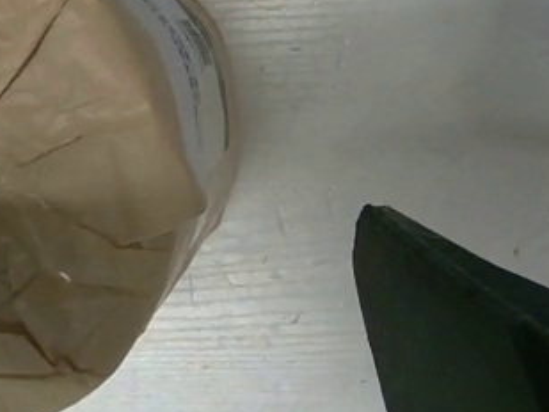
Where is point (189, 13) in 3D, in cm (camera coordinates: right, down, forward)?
(-2.4, -5.4, 21.2)

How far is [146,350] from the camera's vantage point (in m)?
0.268

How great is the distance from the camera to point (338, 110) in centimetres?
24.7

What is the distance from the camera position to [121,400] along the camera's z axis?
0.273 m

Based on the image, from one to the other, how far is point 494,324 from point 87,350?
0.082 metres

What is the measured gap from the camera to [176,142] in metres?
0.144

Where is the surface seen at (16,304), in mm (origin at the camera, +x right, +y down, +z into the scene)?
(-50, 19, 148)

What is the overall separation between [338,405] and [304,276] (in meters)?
0.045

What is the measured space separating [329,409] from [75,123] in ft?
0.533

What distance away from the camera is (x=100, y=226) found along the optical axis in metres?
0.143

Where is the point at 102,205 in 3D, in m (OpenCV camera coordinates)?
(-0.032, 0.000, 0.142)

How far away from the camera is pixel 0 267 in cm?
14.7

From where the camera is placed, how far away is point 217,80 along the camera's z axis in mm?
208

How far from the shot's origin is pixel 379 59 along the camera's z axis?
9.55 inches

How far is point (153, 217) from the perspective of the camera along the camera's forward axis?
0.142m

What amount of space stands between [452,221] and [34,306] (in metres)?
0.146

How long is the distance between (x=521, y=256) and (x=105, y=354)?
15.0 cm

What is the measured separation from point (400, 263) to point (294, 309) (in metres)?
0.136
